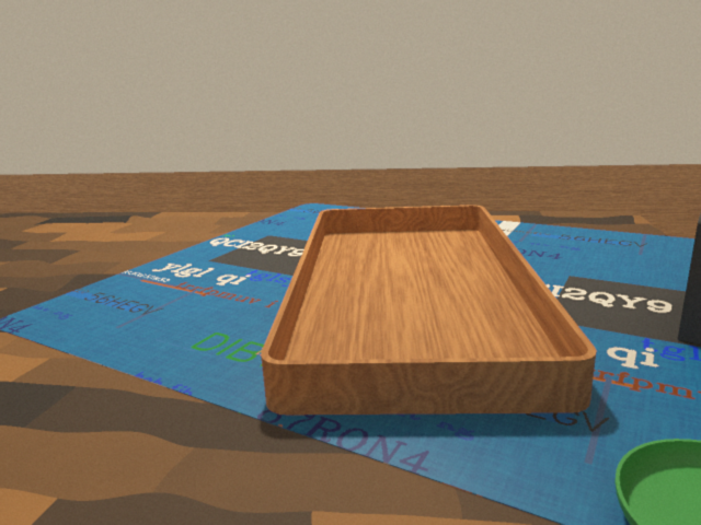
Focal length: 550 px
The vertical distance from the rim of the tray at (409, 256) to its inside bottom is 2.3 cm.
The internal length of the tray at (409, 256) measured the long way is 28.4 cm.
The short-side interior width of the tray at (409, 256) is 14.4 cm.
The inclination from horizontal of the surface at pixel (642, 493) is 0°.
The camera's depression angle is 19°.
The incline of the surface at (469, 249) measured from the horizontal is 0°.
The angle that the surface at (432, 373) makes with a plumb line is 0°.
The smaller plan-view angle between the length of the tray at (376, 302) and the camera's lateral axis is 87°.
